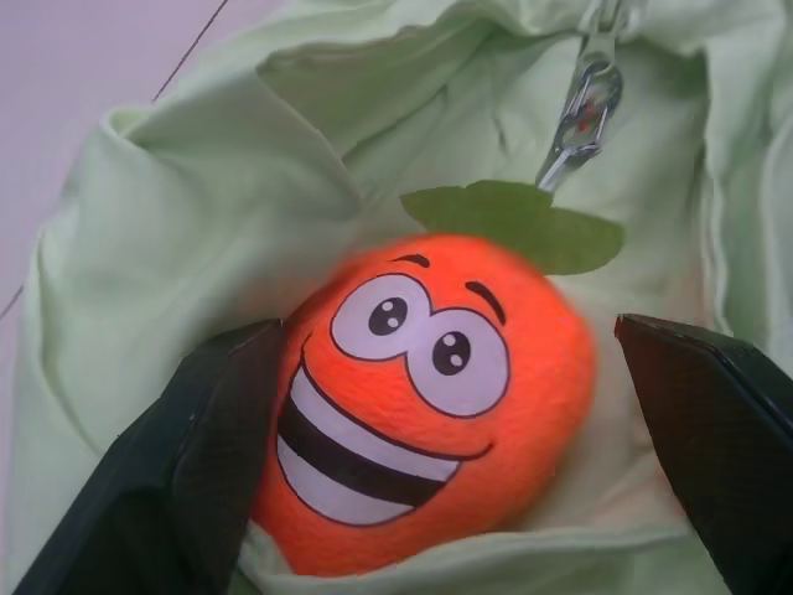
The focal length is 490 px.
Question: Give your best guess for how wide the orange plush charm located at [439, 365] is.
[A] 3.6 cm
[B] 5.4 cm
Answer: [B]

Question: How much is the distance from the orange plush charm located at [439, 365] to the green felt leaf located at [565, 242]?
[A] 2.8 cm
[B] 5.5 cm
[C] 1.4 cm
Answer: [B]

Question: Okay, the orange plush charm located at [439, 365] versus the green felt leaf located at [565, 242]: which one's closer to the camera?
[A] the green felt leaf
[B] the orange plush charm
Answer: [B]

